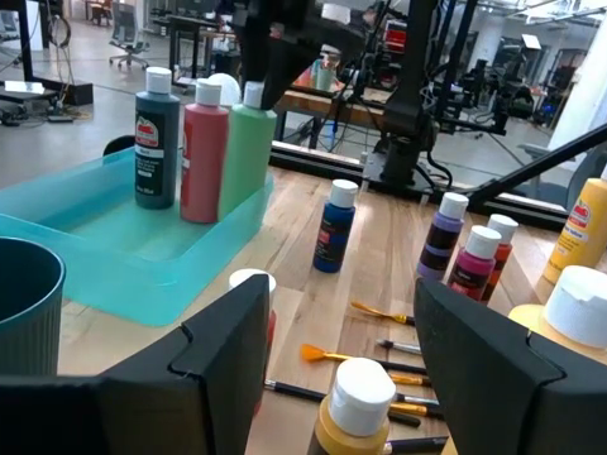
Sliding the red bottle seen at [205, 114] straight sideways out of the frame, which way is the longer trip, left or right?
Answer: Right.
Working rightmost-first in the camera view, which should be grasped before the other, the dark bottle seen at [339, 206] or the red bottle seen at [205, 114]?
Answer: The dark bottle.
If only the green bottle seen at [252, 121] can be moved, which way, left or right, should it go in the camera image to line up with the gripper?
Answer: Right.
